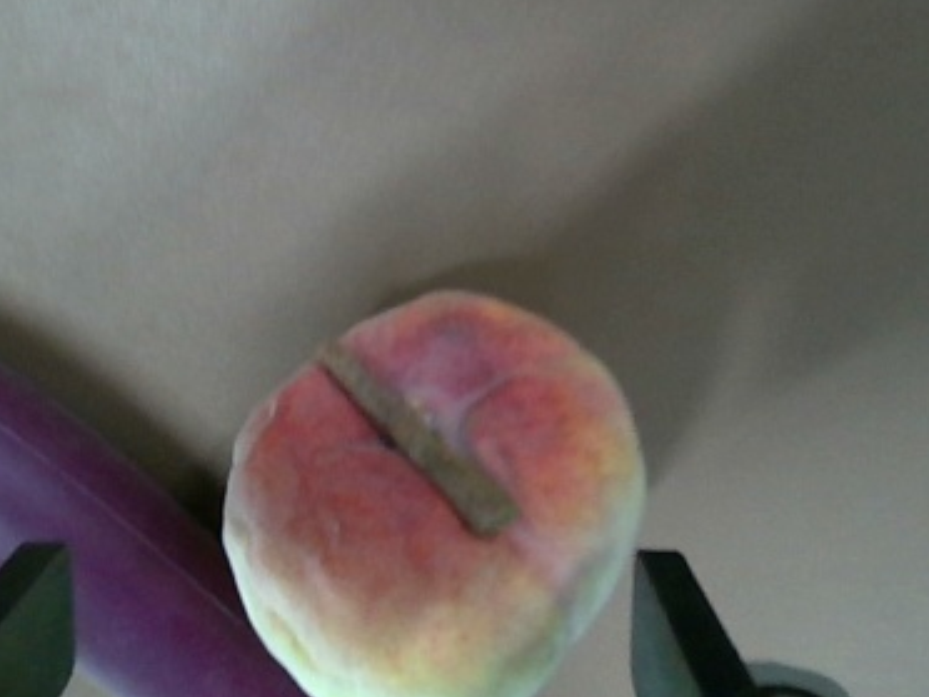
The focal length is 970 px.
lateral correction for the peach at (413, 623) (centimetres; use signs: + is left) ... -0.9
